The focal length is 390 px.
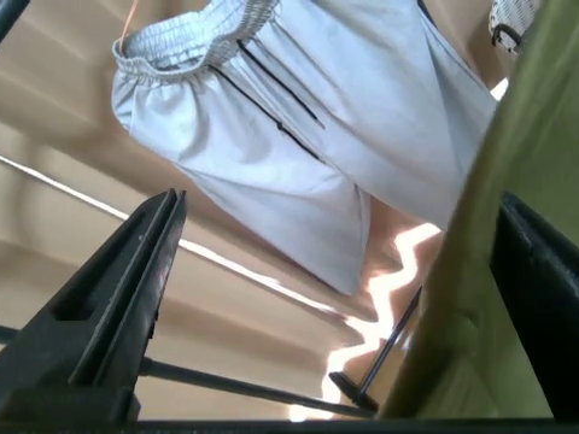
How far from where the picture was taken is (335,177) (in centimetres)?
69.6

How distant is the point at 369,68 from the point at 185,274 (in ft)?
1.74

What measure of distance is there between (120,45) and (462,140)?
0.52 metres

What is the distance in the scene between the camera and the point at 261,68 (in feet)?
1.66

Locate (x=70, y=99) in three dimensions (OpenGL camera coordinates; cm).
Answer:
(-33.1, 17.8, -59.4)

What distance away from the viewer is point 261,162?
2.184ft

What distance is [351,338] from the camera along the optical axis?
3.964ft

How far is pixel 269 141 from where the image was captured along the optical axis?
0.64 metres

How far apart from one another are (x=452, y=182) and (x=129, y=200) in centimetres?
54.8

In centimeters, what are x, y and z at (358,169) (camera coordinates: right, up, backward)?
(11.7, 8.3, -67.6)

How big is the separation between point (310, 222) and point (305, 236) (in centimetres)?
4.6

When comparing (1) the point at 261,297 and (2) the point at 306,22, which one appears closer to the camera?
(2) the point at 306,22

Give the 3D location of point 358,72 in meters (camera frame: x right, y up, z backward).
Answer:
(0.087, 0.184, -0.498)

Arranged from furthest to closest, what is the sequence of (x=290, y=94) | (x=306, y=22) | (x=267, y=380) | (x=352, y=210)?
1. (x=267, y=380)
2. (x=352, y=210)
3. (x=290, y=94)
4. (x=306, y=22)

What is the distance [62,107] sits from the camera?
0.59m

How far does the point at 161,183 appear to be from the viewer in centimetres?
68.2

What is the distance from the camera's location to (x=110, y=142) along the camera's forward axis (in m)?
0.64

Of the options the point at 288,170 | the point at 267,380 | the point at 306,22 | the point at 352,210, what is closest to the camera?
the point at 306,22

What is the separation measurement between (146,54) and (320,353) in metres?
1.00

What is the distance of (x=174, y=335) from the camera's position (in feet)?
2.76

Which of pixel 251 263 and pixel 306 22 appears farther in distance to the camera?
pixel 251 263

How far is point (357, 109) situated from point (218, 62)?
195mm

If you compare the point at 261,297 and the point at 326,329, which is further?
the point at 326,329
